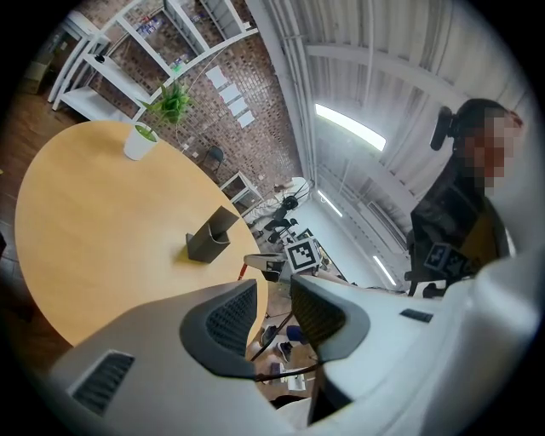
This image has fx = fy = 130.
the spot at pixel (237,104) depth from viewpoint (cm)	172
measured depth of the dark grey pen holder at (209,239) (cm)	32
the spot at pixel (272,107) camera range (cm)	209
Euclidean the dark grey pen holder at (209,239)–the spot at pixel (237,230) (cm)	41
